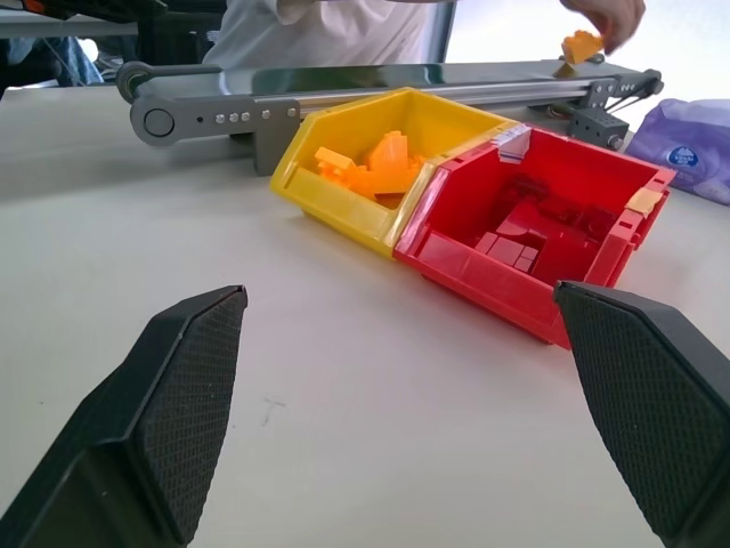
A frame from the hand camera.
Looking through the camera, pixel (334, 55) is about 766 millimetres away.
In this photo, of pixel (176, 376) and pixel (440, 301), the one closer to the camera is pixel (176, 376).
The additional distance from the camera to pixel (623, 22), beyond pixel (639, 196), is 317 millimetres.
